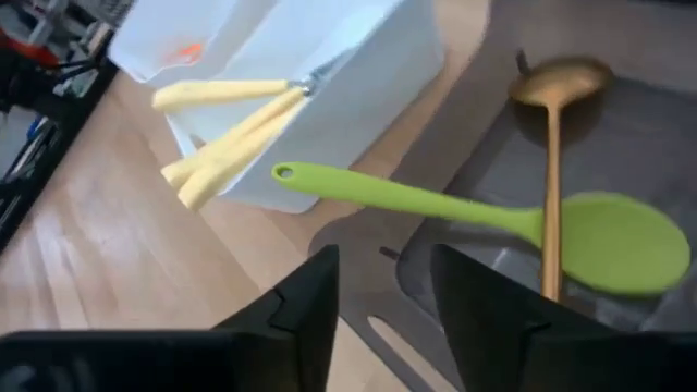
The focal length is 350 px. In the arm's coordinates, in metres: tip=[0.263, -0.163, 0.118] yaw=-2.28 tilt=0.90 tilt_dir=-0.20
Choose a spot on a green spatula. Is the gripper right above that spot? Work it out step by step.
Green spatula: at (437, 205)
Spot straight below the gripper: (477, 299)
Gap right in the image: about -0.002 m
Gap up in the image: about 0.041 m
Image right, in the arm's axes = (cos(yaw), sin(yaw)) = (cos(-2.28), sin(-2.28)) = (-0.651, -0.759)
Image up, in the arm's axes = (-sin(yaw), cos(yaw)) = (0.759, -0.651)
Move = gap right * image right + gap up * image up = -0.002 * (-0.651, -0.759) + 0.041 * (0.759, -0.651) = (0.032, -0.025) m
New position = tip + move = (0.263, -0.163) + (0.032, -0.025) = (0.295, -0.188) m
Length of the move = sqrt(0.032^2 + (-0.025)^2) = 0.041 m
Lined up (within 0.02 m)? 0.041 >= 0.02, so no
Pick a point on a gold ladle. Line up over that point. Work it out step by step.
Gold ladle: at (552, 163)
Spot straight below the gripper: (477, 299)
Gap right in the image: about 0.052 m
Gap up in the image: about 0.061 m
Image right, in the arm's axes = (cos(yaw), sin(yaw)) = (cos(-2.28), sin(-2.28)) = (-0.651, -0.759)
Image up, in the arm's axes = (-sin(yaw), cos(yaw)) = (0.759, -0.651)
Move = gap right * image right + gap up * image up = 0.052 * (-0.651, -0.759) + 0.061 * (0.759, -0.651) = (0.012, -0.079) m
New position = tip + move = (0.263, -0.163) + (0.012, -0.079) = (0.275, -0.242) m
Length of the move = sqrt(0.012^2 + (-0.079)^2) = 0.080 m
Already lined up (within 0.02 m)? 0.080 >= 0.02, so no
